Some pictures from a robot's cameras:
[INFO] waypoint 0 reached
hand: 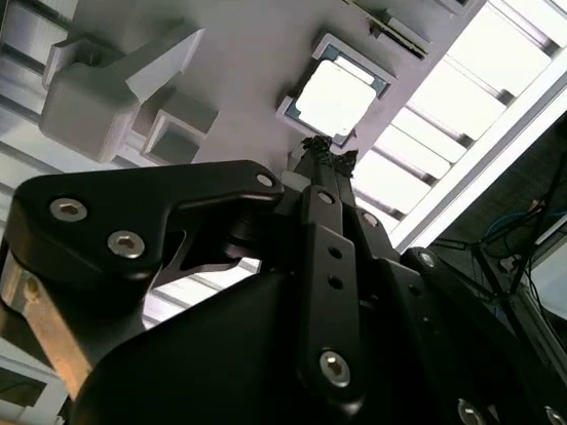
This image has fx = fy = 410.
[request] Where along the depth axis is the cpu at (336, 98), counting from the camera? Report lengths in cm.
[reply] 26.6 centimeters
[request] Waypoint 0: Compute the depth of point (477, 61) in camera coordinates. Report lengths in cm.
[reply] 26.7 centimeters
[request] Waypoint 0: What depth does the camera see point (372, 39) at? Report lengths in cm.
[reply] 25.7 centimeters
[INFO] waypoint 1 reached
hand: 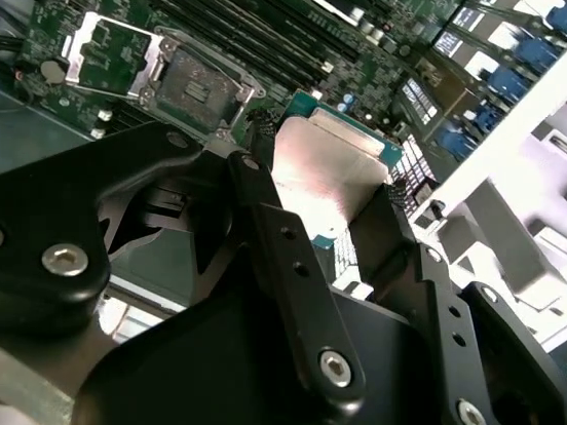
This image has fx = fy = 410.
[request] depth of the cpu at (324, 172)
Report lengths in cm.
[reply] 14.3 centimeters
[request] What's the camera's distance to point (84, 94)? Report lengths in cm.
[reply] 35.9 centimeters
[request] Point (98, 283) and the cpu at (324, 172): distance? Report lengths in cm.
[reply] 9.4 centimeters
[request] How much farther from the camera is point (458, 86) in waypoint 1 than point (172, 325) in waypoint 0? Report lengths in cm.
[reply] 17.2 centimeters
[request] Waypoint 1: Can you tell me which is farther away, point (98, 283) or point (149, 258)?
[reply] Point (149, 258)
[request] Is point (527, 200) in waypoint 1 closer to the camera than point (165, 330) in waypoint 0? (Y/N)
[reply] N
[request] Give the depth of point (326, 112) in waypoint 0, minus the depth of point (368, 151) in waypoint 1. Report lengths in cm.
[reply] 13.2 centimeters
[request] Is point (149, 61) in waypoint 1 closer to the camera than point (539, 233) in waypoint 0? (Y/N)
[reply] Y
